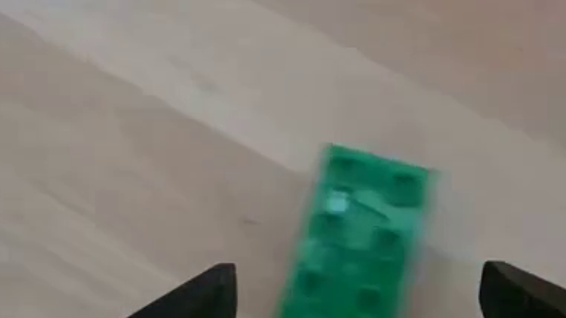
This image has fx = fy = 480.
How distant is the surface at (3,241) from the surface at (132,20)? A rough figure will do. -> The distance separating the surface at (132,20) and the surface at (3,241) is roughly 90 mm.
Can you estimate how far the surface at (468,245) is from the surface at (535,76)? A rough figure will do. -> The actual distance between the surface at (535,76) and the surface at (468,245) is close to 60 mm.
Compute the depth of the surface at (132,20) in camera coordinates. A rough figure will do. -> From where the picture was taken, the surface at (132,20) is about 182 mm away.
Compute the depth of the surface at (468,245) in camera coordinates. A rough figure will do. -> The surface at (468,245) appears at a camera distance of 142 mm.
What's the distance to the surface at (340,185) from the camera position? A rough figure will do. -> Along the camera's viewing axis, the surface at (340,185) is 145 mm out.
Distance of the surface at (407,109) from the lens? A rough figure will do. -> The distance from the camera to the surface at (407,109) is 156 mm.
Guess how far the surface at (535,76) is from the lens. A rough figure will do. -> Seen from the camera, the surface at (535,76) lies at a depth of 153 mm.
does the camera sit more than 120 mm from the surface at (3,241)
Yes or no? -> Yes
